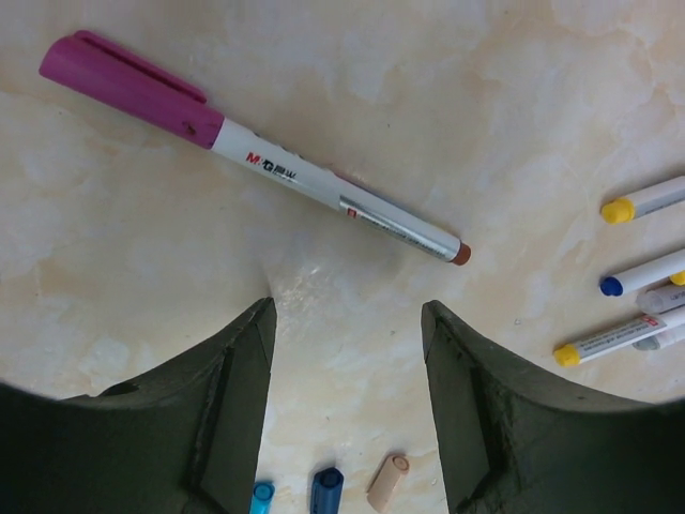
Checking: how far is the surface at column 637, row 115 from the surface at column 520, row 473? -> The distance is about 6.3 inches.
What's the depth of the surface at column 104, row 313 in this frame? -> 5.4 inches from the camera.
please estimate depth for the surface at column 389, row 352 -> Roughly 7.2 inches.
From where this photo was taken, how far away is the surface at column 397, row 414? -> That's 7.9 inches.
